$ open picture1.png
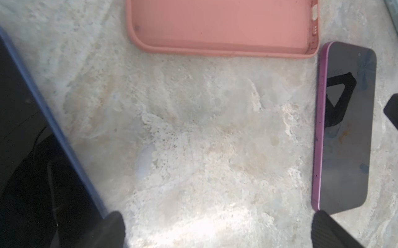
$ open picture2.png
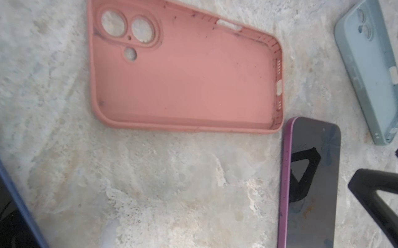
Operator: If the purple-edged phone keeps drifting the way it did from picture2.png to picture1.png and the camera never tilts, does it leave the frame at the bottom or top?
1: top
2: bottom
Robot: 1
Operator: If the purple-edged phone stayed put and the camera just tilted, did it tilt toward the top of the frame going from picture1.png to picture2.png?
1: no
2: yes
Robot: 2
